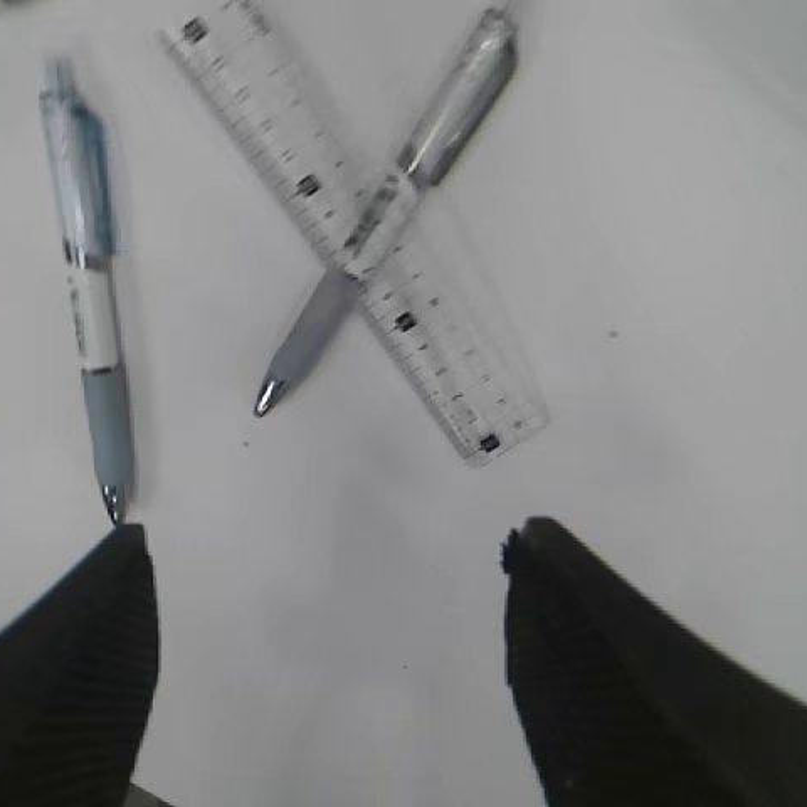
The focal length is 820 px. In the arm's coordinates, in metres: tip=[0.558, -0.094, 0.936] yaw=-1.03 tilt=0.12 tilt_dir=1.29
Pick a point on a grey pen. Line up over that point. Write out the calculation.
Grey pen: pixel (385, 197)
Where the gripper would land: (355, 305)
Offset right in the image ≈ 0.009 m
Offset up in the image ≈ 0.032 m
Image right, in the arm's axes = (cos(yaw), sin(yaw)) = (cos(-1.03), sin(-1.03)) = (0.515, -0.857)
Image up, in the arm's axes = (-sin(yaw), cos(yaw)) = (0.857, 0.515)
Move = offset right × image right + offset up × image up = 0.009 × (0.515, -0.857) + 0.032 × (0.857, 0.515) = (0.032, 0.009) m
Goal = tip + move = (0.558, -0.094) + (0.032, 0.009) = (0.590, -0.085) m
Length of the move = √(0.032² + 0.009²) = 0.033 m
Lined up already (within 0.02 m)? 0.033 ≥ 0.02, so no
